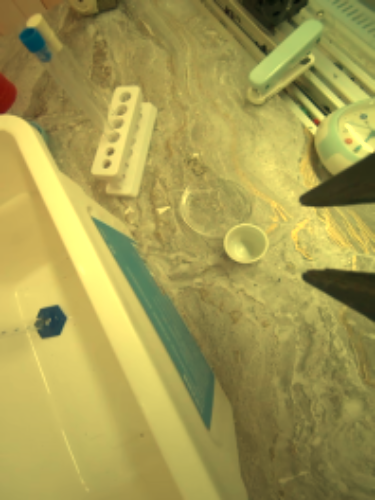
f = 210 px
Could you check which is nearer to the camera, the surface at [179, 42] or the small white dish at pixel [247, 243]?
the small white dish at pixel [247, 243]
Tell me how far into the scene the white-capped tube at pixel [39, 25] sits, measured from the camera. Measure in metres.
0.171 m
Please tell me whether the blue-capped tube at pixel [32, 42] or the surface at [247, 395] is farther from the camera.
the surface at [247, 395]
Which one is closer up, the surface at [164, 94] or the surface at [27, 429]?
the surface at [27, 429]
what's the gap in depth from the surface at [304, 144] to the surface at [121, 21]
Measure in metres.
0.107 m
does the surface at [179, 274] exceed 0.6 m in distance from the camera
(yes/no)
no
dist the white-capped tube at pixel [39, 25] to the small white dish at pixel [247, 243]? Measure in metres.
0.276 m
